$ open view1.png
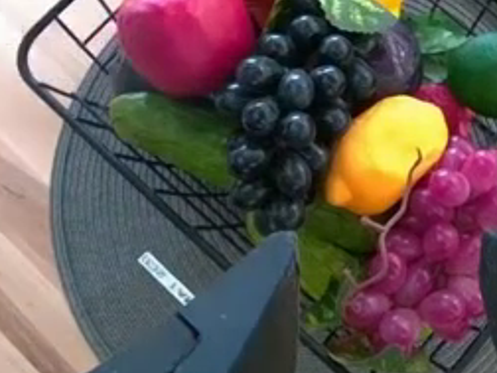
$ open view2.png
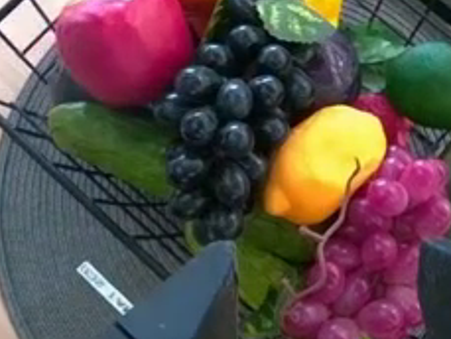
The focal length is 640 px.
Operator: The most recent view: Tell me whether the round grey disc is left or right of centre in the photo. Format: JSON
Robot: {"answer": "left"}
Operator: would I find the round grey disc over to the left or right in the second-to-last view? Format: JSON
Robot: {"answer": "left"}
